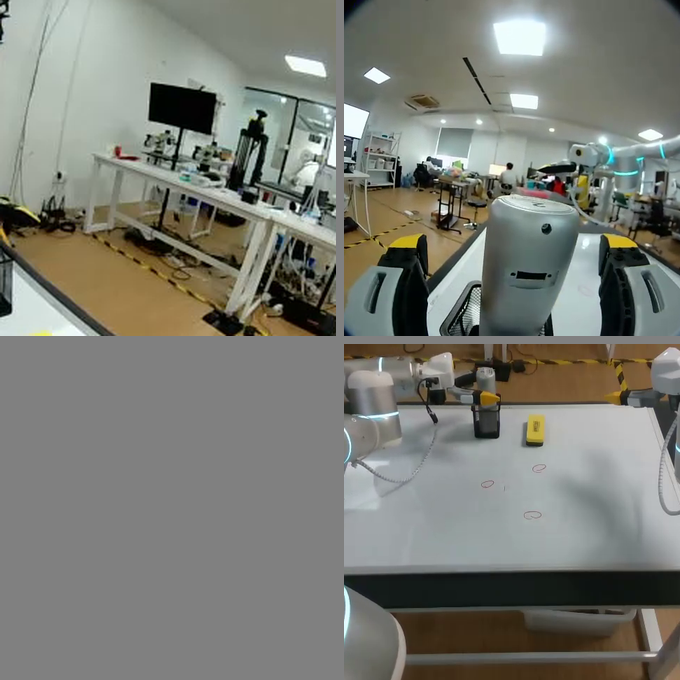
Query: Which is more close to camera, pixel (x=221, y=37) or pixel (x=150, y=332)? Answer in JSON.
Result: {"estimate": "pixel (x=150, y=332)"}
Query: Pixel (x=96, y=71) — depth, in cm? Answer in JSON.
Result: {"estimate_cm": 309}
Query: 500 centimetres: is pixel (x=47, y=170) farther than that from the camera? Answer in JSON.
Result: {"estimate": false}
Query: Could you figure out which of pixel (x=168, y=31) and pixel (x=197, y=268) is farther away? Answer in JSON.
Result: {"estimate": "pixel (x=168, y=31)"}
